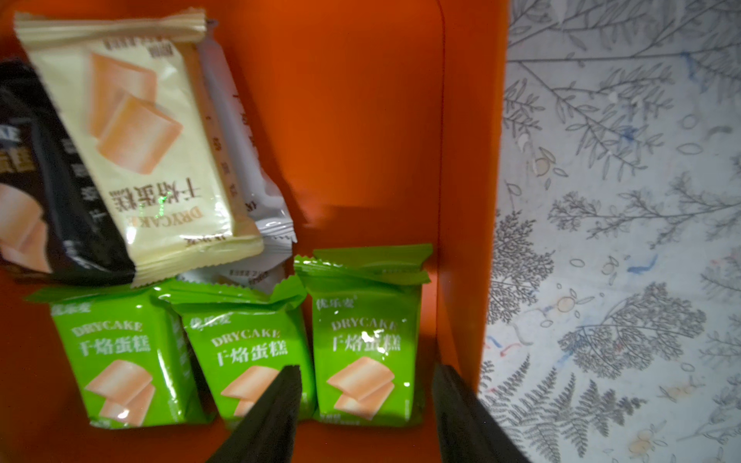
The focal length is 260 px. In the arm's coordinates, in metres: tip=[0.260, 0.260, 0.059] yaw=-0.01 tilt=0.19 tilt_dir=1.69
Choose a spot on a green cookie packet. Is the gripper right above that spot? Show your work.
Green cookie packet: pixel (364, 283)
Going straight down, the gripper lands at: (369, 350)
Gap right in the image ~ -0.002 m
Gap up in the image ~ 0.027 m
Image right, in the arm's axes = (cos(yaw), sin(yaw)) = (cos(-0.01), sin(-0.01)) = (1.000, -0.010)
Image up, in the arm's axes = (-sin(yaw), cos(yaw)) = (0.010, 1.000)
Move = gap right * image right + gap up * image up = -0.002 * (1.000, -0.010) + 0.027 * (0.010, 1.000) = (-0.002, 0.027) m
New position = tip + move = (0.260, 0.260) + (-0.002, 0.027) = (0.258, 0.287) m
Distance to move = sqrt((-0.002)**2 + 0.027**2) = 0.027 m
Lined up (within 0.02 m)? 0.027 >= 0.02, so no
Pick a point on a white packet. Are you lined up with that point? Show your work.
White packet: pixel (256, 272)
Going straight down, the gripper lands at: (369, 350)
Gap right in the image ~ -0.048 m
Gap up in the image ~ 0.029 m
Image right, in the arm's axes = (cos(yaw), sin(yaw)) = (cos(-0.01), sin(-0.01)) = (1.000, -0.010)
Image up, in the arm's axes = (-sin(yaw), cos(yaw)) = (0.010, 1.000)
Move = gap right * image right + gap up * image up = -0.048 * (1.000, -0.010) + 0.029 * (0.010, 1.000) = (-0.048, 0.029) m
New position = tip + move = (0.260, 0.260) + (-0.048, 0.029) = (0.212, 0.289) m
Distance to move = sqrt((-0.048)**2 + 0.029**2) = 0.056 m
Lined up (within 0.02 m)? 0.056 >= 0.02, so no
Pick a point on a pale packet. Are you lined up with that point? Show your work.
Pale packet: pixel (119, 71)
Going straight down, the gripper lands at: (369, 350)
Gap right in the image ~ -0.075 m
Gap up in the image ~ 0.096 m
Image right, in the arm's axes = (cos(yaw), sin(yaw)) = (cos(-0.01), sin(-0.01)) = (1.000, -0.010)
Image up, in the arm's axes = (-sin(yaw), cos(yaw)) = (0.010, 1.000)
Move = gap right * image right + gap up * image up = -0.075 * (1.000, -0.010) + 0.096 * (0.010, 1.000) = (-0.074, 0.097) m
New position = tip + move = (0.260, 0.260) + (-0.074, 0.097) = (0.186, 0.357) m
Distance to move = sqrt((-0.074)**2 + 0.097**2) = 0.122 m
Lined up (within 0.02 m)? 0.122 >= 0.02, so no
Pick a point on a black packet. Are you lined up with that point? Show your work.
Black packet: pixel (60, 237)
Going straight down, the gripper lands at: (369, 350)
Gap right in the image ~ -0.112 m
Gap up in the image ~ 0.047 m
Image right, in the arm's axes = (cos(yaw), sin(yaw)) = (cos(-0.01), sin(-0.01)) = (1.000, -0.010)
Image up, in the arm's axes = (-sin(yaw), cos(yaw)) = (0.010, 1.000)
Move = gap right * image right + gap up * image up = -0.112 * (1.000, -0.010) + 0.047 * (0.010, 1.000) = (-0.112, 0.048) m
New position = tip + move = (0.260, 0.260) + (-0.112, 0.048) = (0.148, 0.308) m
Distance to move = sqrt((-0.112)**2 + 0.048**2) = 0.122 m
Lined up (within 0.02 m)? 0.122 >= 0.02, so no
